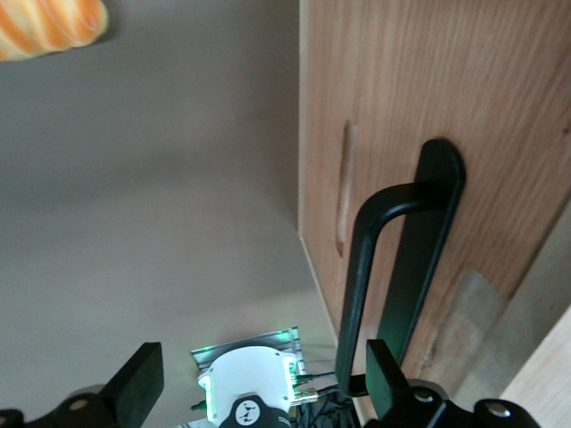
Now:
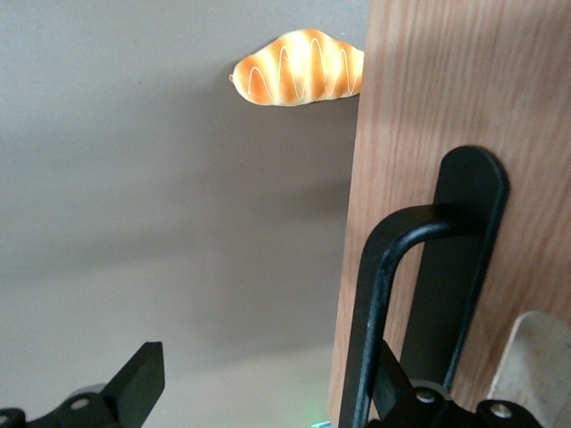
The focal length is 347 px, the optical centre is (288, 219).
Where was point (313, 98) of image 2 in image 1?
[29, 53]
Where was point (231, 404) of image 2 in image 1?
[100, 336]
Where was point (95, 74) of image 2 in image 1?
out of view
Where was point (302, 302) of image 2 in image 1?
[134, 252]
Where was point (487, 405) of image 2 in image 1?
on the gripper
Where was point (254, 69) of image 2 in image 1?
out of view
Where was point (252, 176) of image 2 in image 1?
[20, 138]
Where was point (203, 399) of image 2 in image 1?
[70, 333]
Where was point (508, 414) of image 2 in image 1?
on the gripper
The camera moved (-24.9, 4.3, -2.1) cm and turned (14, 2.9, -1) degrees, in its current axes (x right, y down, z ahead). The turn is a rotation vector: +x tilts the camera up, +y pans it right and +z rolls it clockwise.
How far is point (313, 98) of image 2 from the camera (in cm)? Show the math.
Same point in image 1: (29, 53)
Lens distortion: small
With the camera's turn undone = (29, 53) rotated by (-14, -2.9, 1) degrees = (26, 140)
Parallax in x = 26 - 313 = -287 px
Pixels from centre = 26 - 288 = -262 px
Depth = (focal length × move right - pixels from centre × move ahead) / parallax = (347 × (-24.9) - (-262) × (-2.1)) / (-287) = (-8640.3 - 550.2) / (-287) = -9190.5 / (-287) = 32.0 cm
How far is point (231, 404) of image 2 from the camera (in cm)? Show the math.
Same point in image 1: (100, 336)
Lens distortion: small
With the camera's turn undone = (100, 336) rotated by (-14, -2.9, 1) degrees = (48, 443)
Parallax in x = 48 - 231 = -183 px
Pixels from centre = 48 - 288 = -240 px
Depth = (focal length × move right - pixels from centre × move ahead) / parallax = (347 × (-24.9) - (-240) × (-2.1)) / (-183) = (-8640.3 - 504) / (-183) = -9144.3 / (-183) = 50.0 cm
